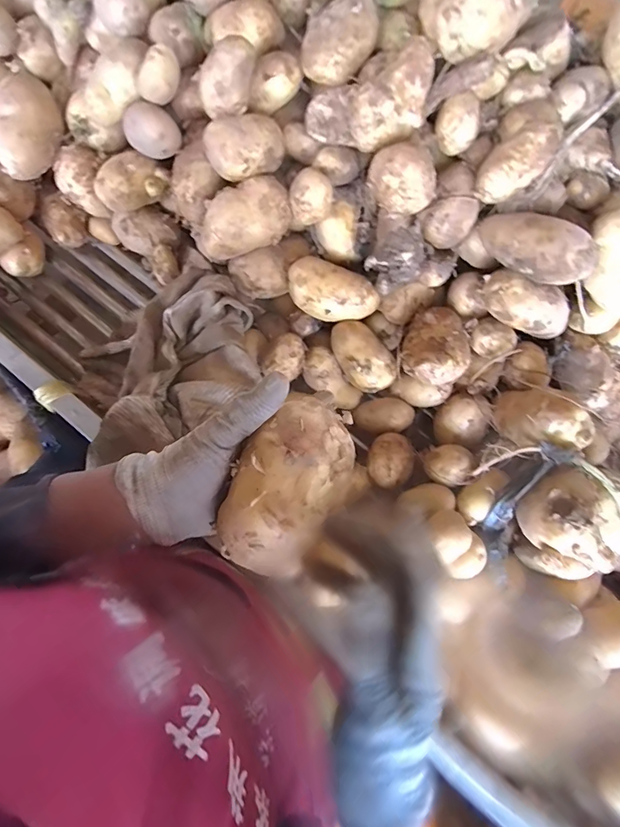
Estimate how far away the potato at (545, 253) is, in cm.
41.1
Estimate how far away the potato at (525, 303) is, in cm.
43.4
